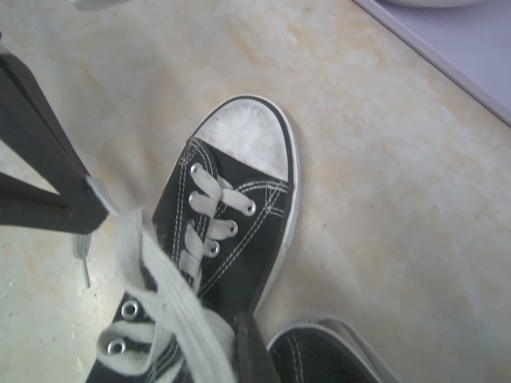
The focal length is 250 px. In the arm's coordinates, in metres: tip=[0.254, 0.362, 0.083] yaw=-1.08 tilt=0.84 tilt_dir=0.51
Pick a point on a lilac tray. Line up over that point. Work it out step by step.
Lilac tray: at (509, 45)
Where the gripper would land: (234, 316)
Error right in the image ≈ 0.242 m
Error up in the image ≈ 0.194 m
Image right, in the arm's axes = (cos(yaw), sin(yaw)) = (cos(-1.08), sin(-1.08)) = (0.471, -0.882)
Image up, in the arm's axes = (-sin(yaw), cos(yaw)) = (0.882, 0.471)
Move = error right × image right + error up × image up = 0.242 × (0.471, -0.882) + 0.194 × (0.882, 0.471) = (0.285, -0.122) m
Goal = tip + move = (0.254, 0.362) + (0.285, -0.122) = (0.539, 0.240) m
Distance to move = √(0.285² + (-0.122)²) = 0.310 m
Lined up already (within 0.02 m)? 0.310 ≥ 0.02, so no
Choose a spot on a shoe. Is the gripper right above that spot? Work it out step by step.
Shoe: at (201, 258)
Where the gripper would land: (234, 316)
Error right in the image ≈ -0.020 m
Error up in the image ≈ 0.023 m
Image right, in the arm's axes = (cos(yaw), sin(yaw)) = (cos(-1.08), sin(-1.08)) = (0.471, -0.882)
Image up, in the arm's axes = (-sin(yaw), cos(yaw)) = (0.882, 0.471)
Move = error right × image right + error up × image up = -0.020 × (0.471, -0.882) + 0.023 × (0.882, 0.471) = (0.011, 0.028) m
Goal = tip + move = (0.254, 0.362) + (0.011, 0.028) = (0.265, 0.390) m
Distance to move = √(0.011² + 0.028²) = 0.030 m
Lined up (within 0.02 m)? 0.030 ≥ 0.02, so no
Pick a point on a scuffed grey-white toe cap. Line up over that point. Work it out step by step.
Scuffed grey-white toe cap: at (243, 129)
Where the gripper would land: (234, 316)
Error right in the image ≈ 0.005 m
Error up in the image ≈ 0.099 m
Image right, in the arm's axes = (cos(yaw), sin(yaw)) = (cos(-1.08), sin(-1.08)) = (0.471, -0.882)
Image up, in the arm's axes = (-sin(yaw), cos(yaw)) = (0.882, 0.471)
Move = error right × image right + error up × image up = 0.005 × (0.471, -0.882) + 0.099 × (0.882, 0.471) = (0.090, 0.042) m
Goal = tip + move = (0.254, 0.362) + (0.090, 0.042) = (0.344, 0.404) m
Distance to move = √(0.090² + 0.042²) = 0.099 m
Lined up already (within 0.02 m)? 0.099 ≥ 0.02, so no
